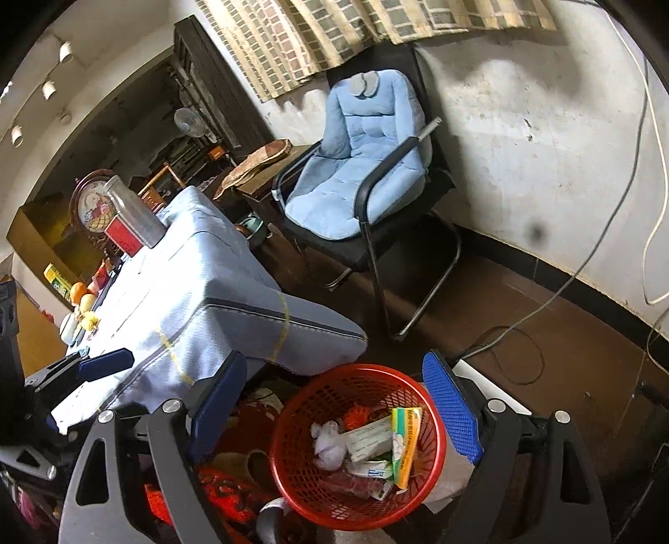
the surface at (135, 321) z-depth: 0.245 m
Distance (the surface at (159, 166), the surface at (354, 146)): 4.647 m
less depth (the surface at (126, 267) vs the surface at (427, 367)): The surface at (427, 367)
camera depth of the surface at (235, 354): 0.106 m
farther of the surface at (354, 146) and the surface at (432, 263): The surface at (432, 263)
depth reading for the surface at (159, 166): 3.621 m
